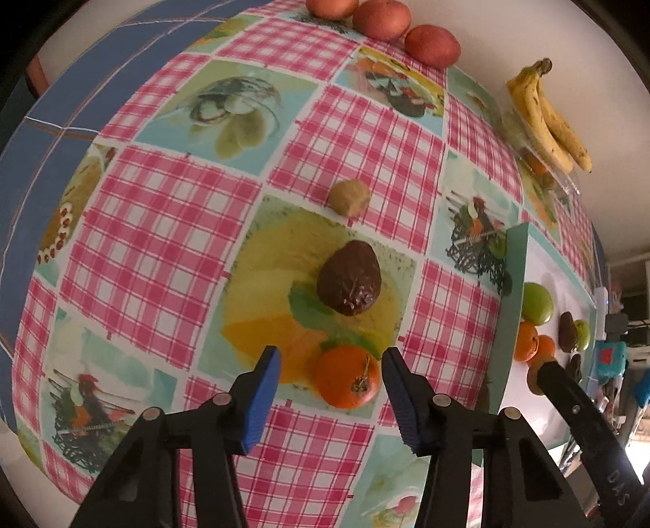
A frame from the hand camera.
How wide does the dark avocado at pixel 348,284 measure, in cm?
3.4 centimetres

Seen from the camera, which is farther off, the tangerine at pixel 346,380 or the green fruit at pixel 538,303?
The green fruit

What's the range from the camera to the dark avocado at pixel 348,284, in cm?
12.6 centimetres

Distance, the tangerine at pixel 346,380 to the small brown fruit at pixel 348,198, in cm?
10.1 centimetres

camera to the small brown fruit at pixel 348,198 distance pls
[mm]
141 millimetres

